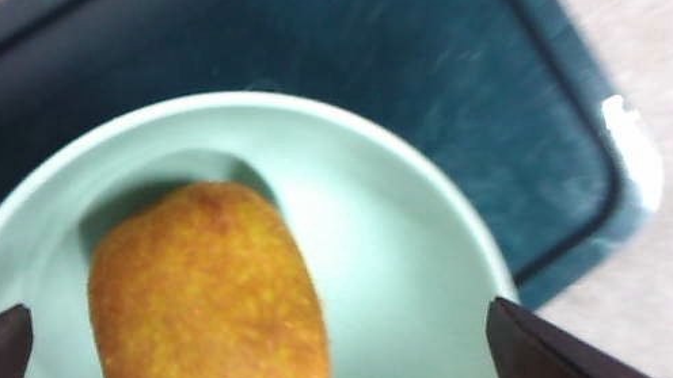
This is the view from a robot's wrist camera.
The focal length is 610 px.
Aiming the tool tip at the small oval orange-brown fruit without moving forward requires 1.3 cm to the left and 0.9 cm down.
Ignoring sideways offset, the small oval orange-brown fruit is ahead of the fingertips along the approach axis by 0.9 cm.
